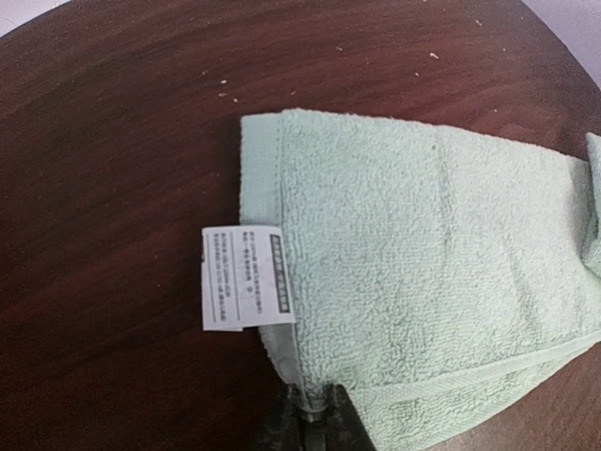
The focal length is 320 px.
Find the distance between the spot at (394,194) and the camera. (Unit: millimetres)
124 millimetres

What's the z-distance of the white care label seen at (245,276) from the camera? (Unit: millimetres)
100 millimetres

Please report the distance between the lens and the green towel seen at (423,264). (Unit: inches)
4.6 inches

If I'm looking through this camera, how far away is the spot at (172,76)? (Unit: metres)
0.125 metres

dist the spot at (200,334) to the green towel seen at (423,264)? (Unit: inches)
3.4 inches

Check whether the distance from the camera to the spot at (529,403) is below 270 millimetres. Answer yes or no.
yes

